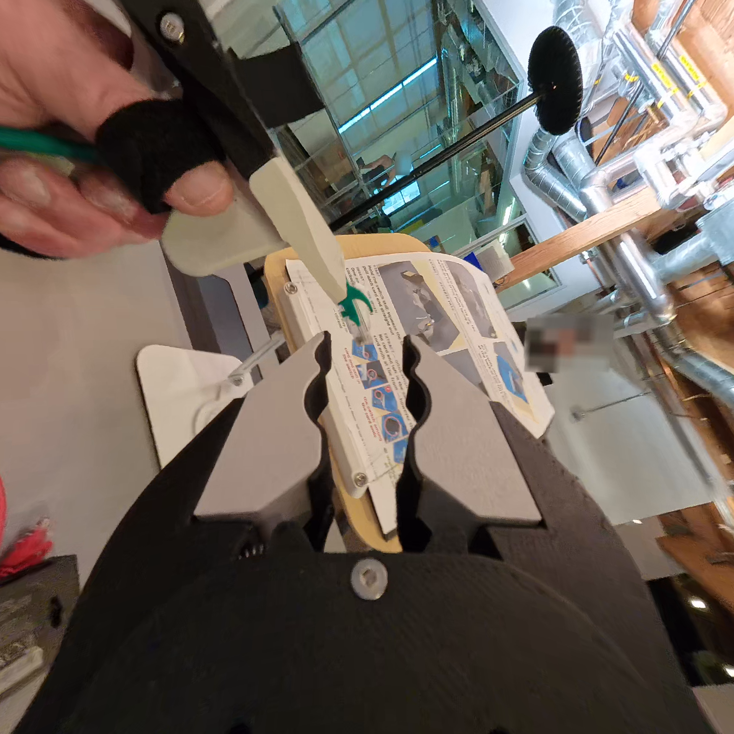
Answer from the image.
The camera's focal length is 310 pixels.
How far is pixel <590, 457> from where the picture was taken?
387.0 centimetres
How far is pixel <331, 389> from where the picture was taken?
27.7 centimetres
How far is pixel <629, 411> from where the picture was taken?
376.6 centimetres
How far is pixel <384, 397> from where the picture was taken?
31.9 centimetres
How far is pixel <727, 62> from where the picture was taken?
208.6 centimetres
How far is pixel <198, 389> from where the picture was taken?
37.1 centimetres
